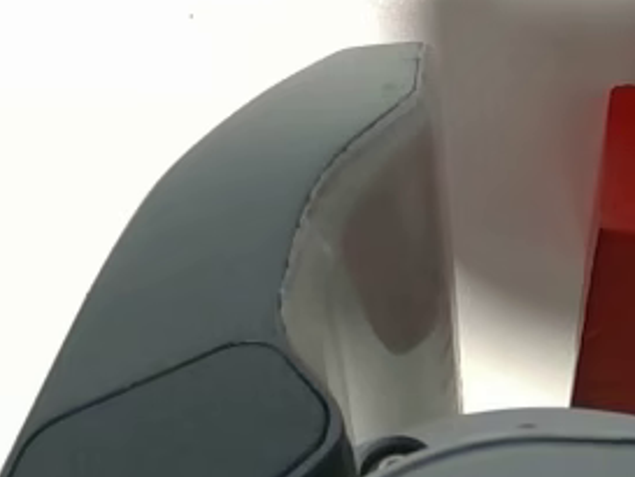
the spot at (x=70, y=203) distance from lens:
20.4 centimetres
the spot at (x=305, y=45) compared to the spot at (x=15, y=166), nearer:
The spot at (x=305, y=45)
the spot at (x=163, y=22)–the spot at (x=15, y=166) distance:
5.7 centimetres
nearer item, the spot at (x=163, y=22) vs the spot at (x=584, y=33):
The spot at (x=584, y=33)
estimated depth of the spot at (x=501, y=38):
14.4 centimetres
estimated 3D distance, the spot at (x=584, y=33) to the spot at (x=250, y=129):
6.5 centimetres
